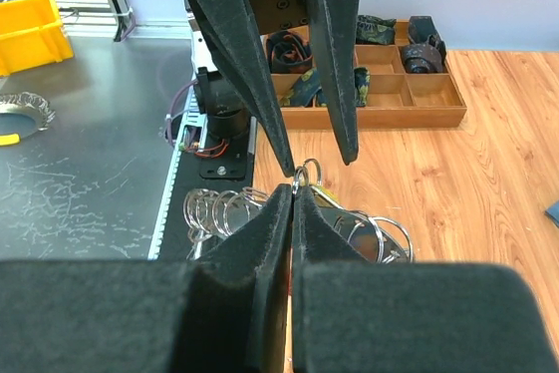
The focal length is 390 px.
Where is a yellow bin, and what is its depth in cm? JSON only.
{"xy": [31, 41], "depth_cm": 69.8}
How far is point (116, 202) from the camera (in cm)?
56.3
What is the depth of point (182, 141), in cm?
64.0
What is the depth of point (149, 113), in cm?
67.8
